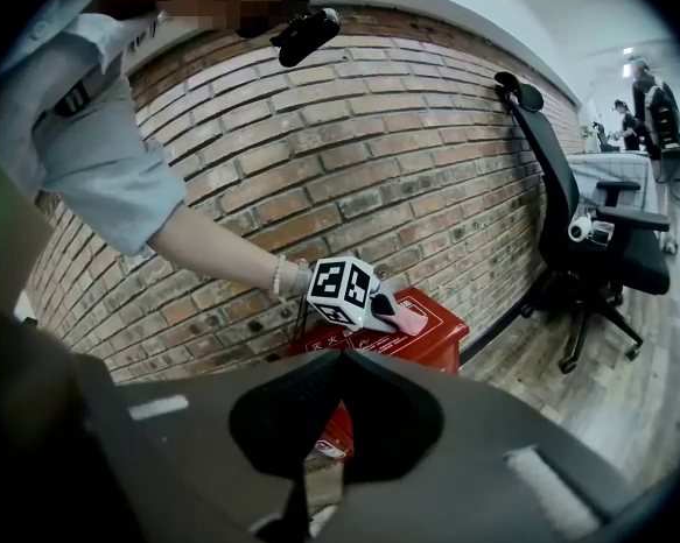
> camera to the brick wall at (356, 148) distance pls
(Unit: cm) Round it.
Around 36 cm
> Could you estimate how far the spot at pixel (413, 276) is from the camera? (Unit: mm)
Around 492 mm
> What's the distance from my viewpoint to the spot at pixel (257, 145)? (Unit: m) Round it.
Around 0.32 m
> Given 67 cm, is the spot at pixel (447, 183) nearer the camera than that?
Yes
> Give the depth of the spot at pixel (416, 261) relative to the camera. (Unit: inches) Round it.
Around 19 in
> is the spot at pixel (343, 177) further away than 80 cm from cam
No
